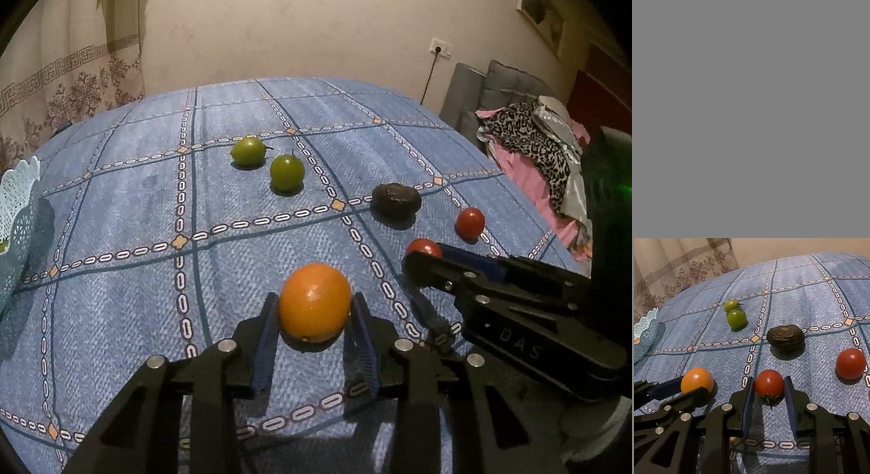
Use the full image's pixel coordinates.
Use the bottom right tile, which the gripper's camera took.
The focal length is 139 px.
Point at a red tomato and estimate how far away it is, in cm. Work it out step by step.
Position in the image: (769, 384)
Opposite edges: (768, 397), (771, 369)
Apparent size = sqrt((771 - 768)^2 + (397 - 369)^2) = 28 px
Real size ≈ 2.4 cm
Depth = focal length * real size / apparent size = 139 * 2.4 / 28 = 11.9 cm
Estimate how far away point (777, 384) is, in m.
0.112
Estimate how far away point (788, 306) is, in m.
0.215
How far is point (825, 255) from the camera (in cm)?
36.0
